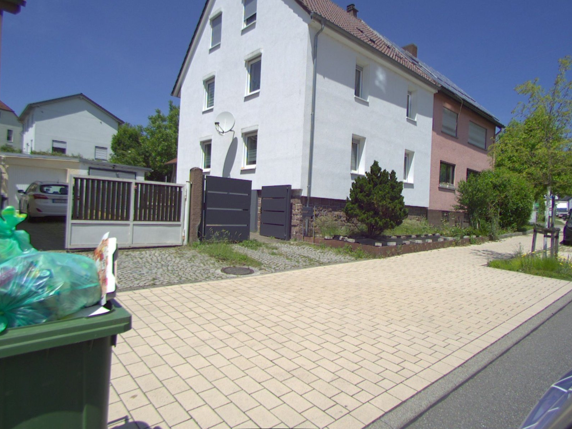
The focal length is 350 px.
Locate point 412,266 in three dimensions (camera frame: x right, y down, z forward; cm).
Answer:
(293, 117, 834)

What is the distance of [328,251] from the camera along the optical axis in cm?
1017

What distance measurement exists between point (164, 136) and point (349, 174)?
67.3 ft

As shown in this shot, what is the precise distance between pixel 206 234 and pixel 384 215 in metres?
5.67

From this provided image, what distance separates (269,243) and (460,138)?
14.7m

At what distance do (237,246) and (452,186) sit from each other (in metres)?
14.2

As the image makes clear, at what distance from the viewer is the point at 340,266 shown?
7.90 metres

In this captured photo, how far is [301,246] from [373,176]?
137 inches

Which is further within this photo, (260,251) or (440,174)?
(440,174)

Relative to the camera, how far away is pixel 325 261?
8.49 meters

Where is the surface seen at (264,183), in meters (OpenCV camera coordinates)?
(-0.81, -1.08, 12.93)

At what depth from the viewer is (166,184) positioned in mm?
8641

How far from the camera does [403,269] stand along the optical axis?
311 inches

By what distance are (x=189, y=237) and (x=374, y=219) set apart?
5769mm

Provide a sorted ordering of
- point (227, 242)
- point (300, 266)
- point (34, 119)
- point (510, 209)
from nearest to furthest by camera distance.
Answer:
point (300, 266)
point (227, 242)
point (510, 209)
point (34, 119)

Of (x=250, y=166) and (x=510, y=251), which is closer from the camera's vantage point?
(x=510, y=251)

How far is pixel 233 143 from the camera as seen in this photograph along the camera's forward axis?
14460 mm

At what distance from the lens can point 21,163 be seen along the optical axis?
55.8 feet

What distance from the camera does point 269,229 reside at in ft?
40.5

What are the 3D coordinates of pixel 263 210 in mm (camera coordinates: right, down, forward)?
(-839, -155, 13046)

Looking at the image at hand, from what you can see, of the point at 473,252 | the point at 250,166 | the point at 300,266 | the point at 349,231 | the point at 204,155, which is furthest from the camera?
the point at 204,155

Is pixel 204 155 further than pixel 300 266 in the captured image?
Yes

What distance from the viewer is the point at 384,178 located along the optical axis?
1170 cm
